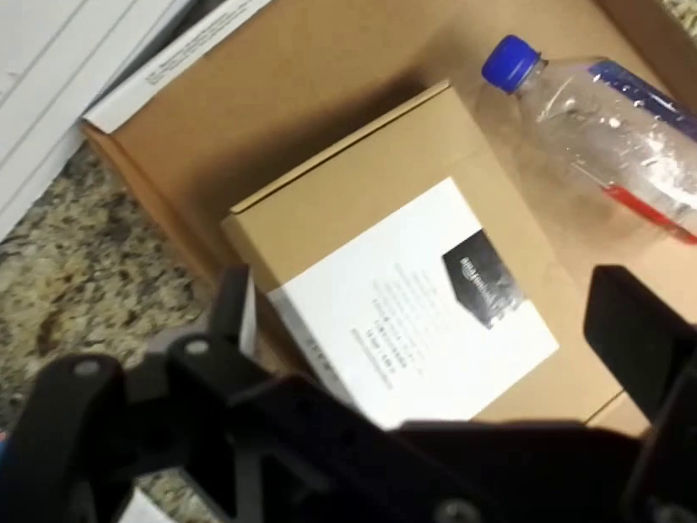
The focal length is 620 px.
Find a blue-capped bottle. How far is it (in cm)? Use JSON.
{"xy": [656, 158], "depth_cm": 36.4}
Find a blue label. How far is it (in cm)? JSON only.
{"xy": [611, 73], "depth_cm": 37.5}
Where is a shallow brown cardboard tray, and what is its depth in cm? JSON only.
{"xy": [390, 23], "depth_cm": 41.3}
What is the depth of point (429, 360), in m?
0.368
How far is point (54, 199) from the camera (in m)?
0.402
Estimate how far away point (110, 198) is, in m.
0.403
